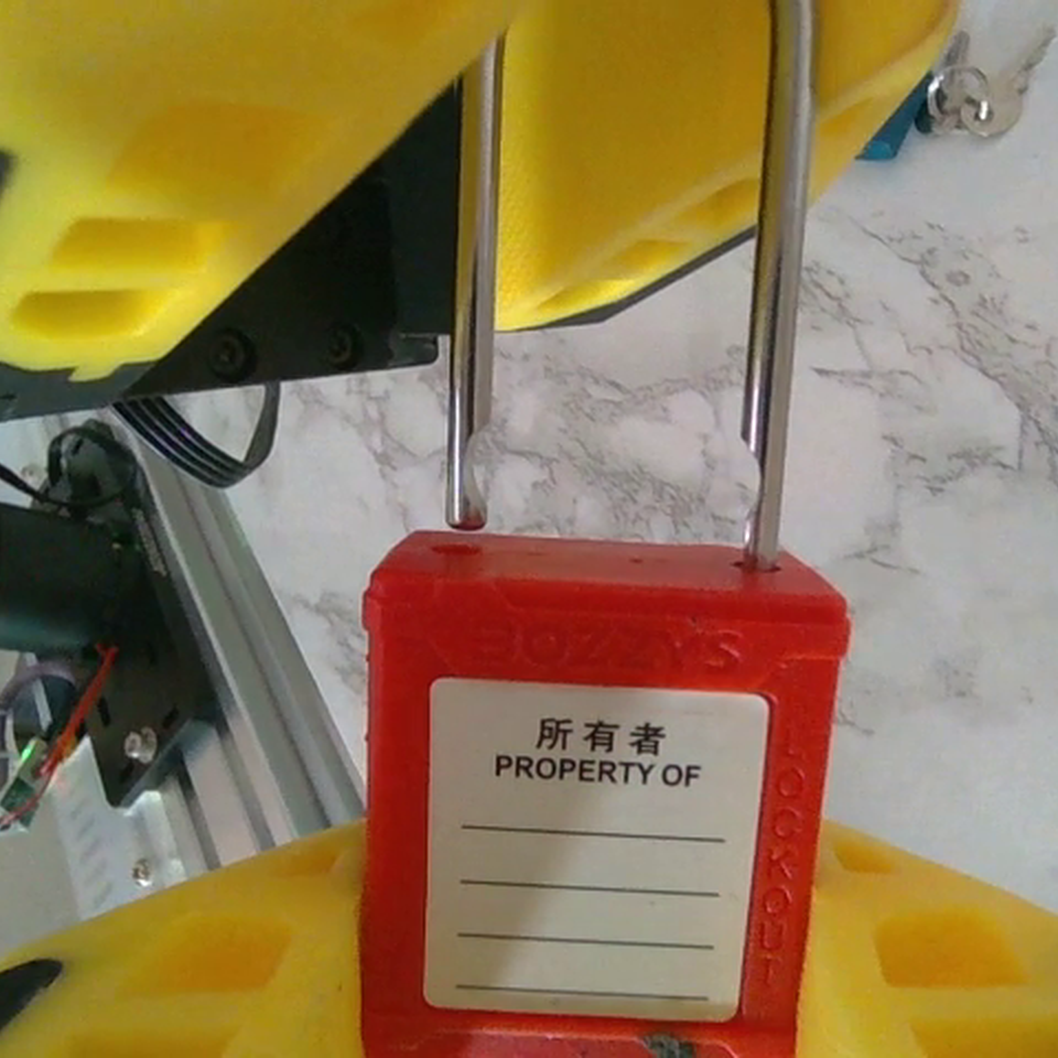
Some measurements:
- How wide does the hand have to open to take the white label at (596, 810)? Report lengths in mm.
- 26 mm
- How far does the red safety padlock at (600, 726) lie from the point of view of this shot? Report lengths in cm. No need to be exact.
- 7 cm
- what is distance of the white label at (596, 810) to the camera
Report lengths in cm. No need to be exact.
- 7 cm
